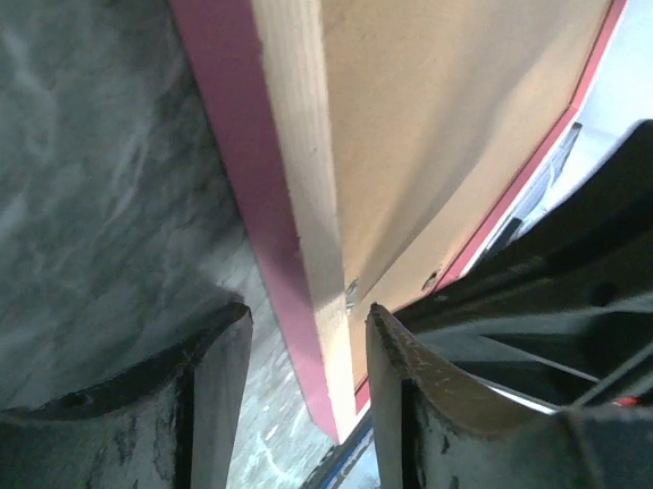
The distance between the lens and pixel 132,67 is 0.081m.
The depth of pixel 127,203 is 0.095m.
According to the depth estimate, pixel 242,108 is 0.089m from the camera.
